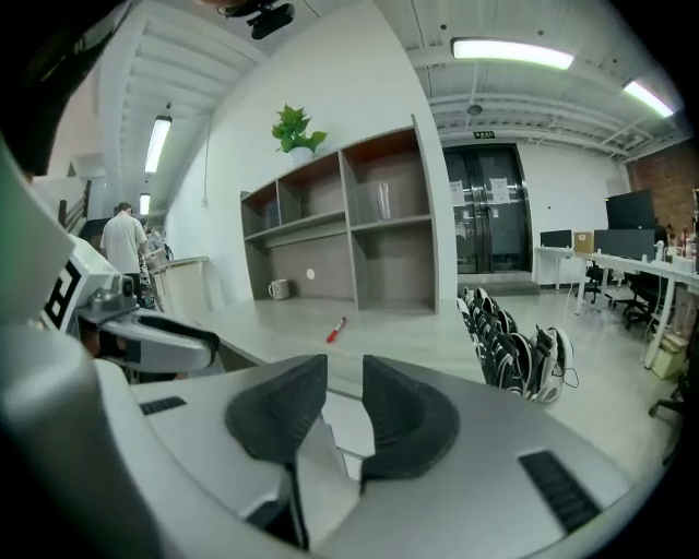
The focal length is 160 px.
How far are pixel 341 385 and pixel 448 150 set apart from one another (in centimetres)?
380.8

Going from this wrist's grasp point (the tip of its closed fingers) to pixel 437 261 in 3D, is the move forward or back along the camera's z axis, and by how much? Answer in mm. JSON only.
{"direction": "forward", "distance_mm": 317}

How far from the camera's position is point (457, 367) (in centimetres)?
22.8

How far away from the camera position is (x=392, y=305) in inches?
22.07

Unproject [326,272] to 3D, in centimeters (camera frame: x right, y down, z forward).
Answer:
(-10.6, -2.1, 74.5)

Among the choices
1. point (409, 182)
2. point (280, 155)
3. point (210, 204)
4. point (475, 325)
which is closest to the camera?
point (409, 182)

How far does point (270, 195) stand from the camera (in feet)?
2.439

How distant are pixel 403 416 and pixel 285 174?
75.8 cm

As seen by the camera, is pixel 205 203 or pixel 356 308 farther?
pixel 205 203

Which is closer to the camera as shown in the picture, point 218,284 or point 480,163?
point 218,284

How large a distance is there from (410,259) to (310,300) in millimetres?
457

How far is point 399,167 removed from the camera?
1.687 feet

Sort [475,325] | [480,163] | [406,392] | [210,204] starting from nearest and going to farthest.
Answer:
[406,392] < [475,325] < [210,204] < [480,163]

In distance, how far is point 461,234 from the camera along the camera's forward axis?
2642 millimetres

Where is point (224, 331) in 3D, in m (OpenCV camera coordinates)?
(-0.414, 0.180, 0.456)

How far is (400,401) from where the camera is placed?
0.220 feet

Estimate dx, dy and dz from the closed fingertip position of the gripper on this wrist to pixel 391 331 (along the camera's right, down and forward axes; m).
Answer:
(0.111, 0.081, 0.281)

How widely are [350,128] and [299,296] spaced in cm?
81.1

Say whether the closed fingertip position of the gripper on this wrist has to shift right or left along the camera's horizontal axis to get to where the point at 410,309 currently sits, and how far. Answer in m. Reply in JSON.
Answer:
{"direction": "right", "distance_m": 0.201}

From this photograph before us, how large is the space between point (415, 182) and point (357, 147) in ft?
0.748

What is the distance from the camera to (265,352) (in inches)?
13.41

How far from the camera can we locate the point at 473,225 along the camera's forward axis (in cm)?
251.2

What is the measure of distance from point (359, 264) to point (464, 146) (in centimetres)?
355.3

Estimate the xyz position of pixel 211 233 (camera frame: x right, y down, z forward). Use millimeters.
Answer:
(-1307, -418, 1268)

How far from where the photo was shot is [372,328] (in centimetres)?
41.7

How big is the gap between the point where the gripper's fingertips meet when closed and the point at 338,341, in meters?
0.284

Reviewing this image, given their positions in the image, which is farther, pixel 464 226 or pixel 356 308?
pixel 464 226
